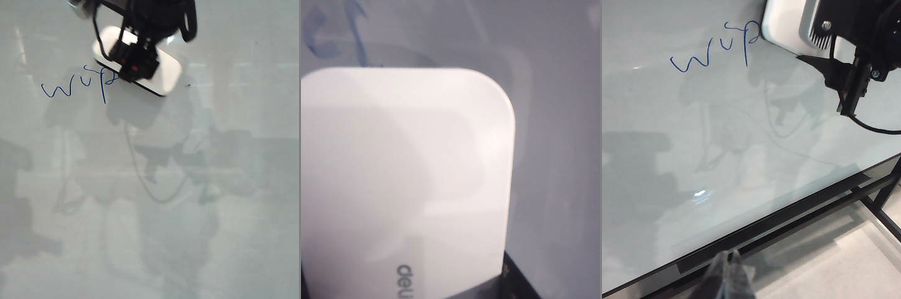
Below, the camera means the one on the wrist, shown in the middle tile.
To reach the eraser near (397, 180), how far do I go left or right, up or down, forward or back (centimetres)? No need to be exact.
Left by 0 centimeters, then up by 3 centimeters, then forward by 0 centimeters
